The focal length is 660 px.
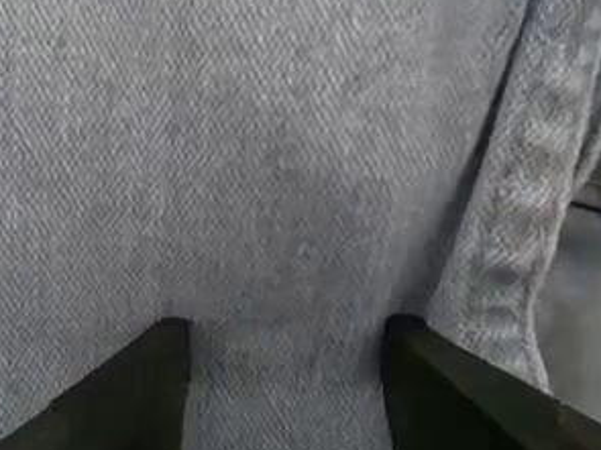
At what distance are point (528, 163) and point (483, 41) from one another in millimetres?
21

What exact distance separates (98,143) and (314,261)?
39mm

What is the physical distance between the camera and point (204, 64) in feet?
0.333

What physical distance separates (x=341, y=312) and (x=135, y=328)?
3.4cm

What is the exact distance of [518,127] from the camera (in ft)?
0.352

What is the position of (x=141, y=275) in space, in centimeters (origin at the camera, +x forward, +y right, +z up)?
(10.4, -2.6, -0.8)

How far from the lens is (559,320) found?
11.7cm

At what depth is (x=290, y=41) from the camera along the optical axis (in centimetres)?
10.3

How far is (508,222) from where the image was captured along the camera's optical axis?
0.353 feet

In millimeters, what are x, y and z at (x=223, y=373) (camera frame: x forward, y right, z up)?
(108, -13, -25)

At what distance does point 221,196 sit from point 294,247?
0.014 meters

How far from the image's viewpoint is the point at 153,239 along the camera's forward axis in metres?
0.104

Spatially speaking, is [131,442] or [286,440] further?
[286,440]

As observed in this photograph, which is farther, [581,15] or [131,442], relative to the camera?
[581,15]

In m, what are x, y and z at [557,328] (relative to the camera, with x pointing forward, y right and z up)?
(0.117, 0.044, -0.018)

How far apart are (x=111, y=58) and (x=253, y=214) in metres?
0.033

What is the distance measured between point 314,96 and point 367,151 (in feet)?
0.039

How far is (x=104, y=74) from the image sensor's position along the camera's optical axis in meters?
0.100

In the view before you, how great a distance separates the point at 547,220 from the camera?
0.108 m

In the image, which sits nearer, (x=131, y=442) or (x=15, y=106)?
(x=131, y=442)

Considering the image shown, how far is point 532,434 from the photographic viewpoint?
7.0 centimetres
